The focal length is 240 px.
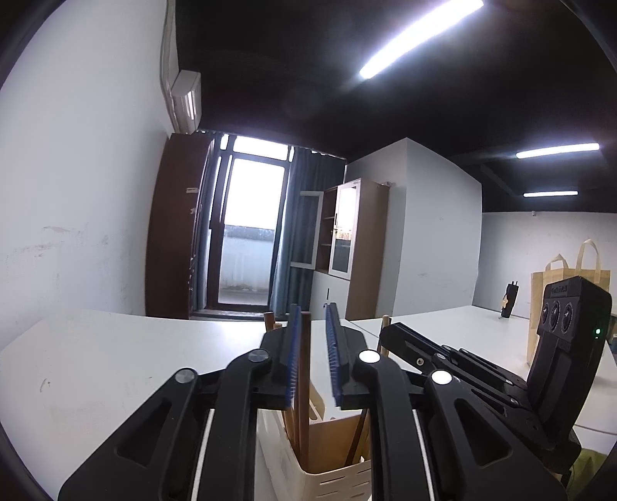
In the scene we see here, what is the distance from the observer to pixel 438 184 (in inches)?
94.47

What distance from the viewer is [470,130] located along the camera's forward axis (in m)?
2.205

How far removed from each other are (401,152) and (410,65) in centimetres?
100.7

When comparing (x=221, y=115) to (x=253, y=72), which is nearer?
(x=253, y=72)

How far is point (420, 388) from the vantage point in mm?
64

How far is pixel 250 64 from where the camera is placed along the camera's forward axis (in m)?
1.783

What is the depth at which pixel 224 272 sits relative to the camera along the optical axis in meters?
3.166

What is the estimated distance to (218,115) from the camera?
2.553m

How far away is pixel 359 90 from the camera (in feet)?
6.969

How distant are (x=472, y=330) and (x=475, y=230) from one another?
8.160 ft

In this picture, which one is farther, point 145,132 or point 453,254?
point 453,254

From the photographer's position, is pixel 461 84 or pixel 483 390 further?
pixel 461 84

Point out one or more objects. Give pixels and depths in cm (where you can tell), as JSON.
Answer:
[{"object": "cream-white slotted plastic caddy", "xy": [336, 478]}, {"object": "tan cardboard-coloured divider", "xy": [332, 443], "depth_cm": 15.8}, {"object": "dark brown wooden handle", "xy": [305, 385]}, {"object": "white counter", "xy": [116, 370]}]

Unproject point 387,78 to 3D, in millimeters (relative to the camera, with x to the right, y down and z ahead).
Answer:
(756, -1783, 1821)

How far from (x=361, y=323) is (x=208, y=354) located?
0.608m

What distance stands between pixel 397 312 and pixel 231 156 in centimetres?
293.5

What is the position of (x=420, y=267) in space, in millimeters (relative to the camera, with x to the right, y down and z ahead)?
(1150, 139, 2354)

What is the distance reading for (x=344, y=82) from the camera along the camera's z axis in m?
2.039
